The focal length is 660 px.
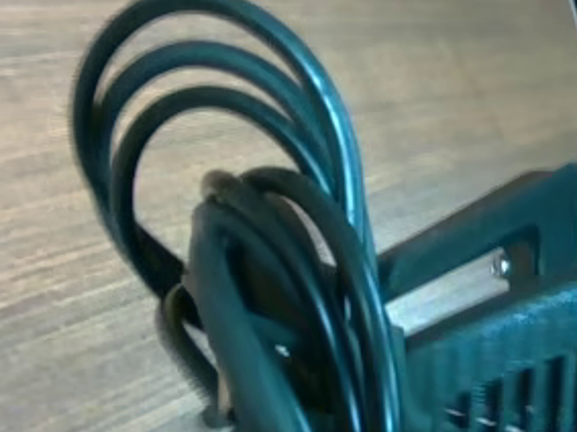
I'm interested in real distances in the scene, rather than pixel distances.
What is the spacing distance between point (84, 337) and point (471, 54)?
36.1 cm

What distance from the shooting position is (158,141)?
331 millimetres

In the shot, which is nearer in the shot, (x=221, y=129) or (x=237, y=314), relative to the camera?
(x=237, y=314)

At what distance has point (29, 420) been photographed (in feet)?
0.810

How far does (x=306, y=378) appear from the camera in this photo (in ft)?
0.276

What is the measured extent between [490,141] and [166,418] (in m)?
0.299

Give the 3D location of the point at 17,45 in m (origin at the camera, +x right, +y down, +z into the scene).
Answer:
(-0.122, -0.077, 0.323)

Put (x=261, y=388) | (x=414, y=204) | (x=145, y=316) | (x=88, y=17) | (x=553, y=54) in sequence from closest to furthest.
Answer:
(x=261, y=388), (x=145, y=316), (x=88, y=17), (x=414, y=204), (x=553, y=54)

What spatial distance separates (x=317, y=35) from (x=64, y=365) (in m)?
0.257

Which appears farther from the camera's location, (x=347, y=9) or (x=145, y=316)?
(x=347, y=9)

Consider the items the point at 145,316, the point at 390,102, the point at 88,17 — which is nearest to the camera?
the point at 145,316

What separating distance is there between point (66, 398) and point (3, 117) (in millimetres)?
126

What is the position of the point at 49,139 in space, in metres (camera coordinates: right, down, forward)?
(-0.103, -0.033, 0.306)

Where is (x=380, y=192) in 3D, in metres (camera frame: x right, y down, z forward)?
(0.054, -0.013, 0.382)

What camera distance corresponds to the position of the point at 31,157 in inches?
11.76

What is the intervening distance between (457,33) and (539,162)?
0.386 feet

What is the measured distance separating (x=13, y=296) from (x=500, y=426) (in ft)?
0.725

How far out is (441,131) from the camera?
1.431ft

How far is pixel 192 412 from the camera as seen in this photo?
27.3 centimetres

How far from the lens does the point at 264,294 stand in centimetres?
8.7

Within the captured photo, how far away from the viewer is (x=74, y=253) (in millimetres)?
286

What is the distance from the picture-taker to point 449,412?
9.2 cm

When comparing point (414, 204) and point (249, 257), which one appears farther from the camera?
point (414, 204)
